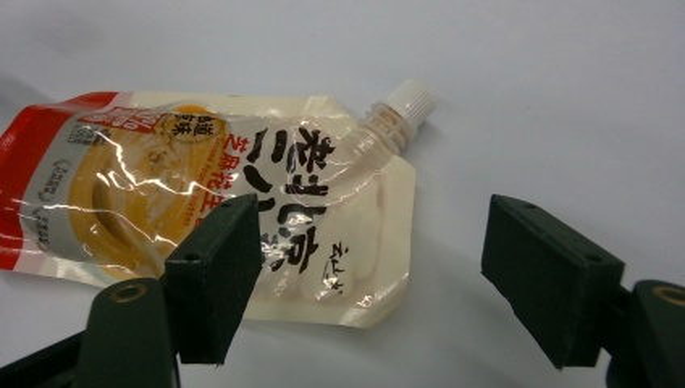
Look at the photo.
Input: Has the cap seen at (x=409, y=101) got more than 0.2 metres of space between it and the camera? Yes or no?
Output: no
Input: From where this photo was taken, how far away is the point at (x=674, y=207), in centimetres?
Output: Depth: 12.0 centimetres.
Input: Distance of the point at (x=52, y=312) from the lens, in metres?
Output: I'd say 0.122 metres.
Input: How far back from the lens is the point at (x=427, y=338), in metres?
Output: I'd say 0.108 metres.
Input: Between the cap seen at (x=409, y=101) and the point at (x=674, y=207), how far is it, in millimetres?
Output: About 98 millimetres apart.
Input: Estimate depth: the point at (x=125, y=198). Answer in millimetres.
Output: Roughly 119 millimetres from the viewpoint.
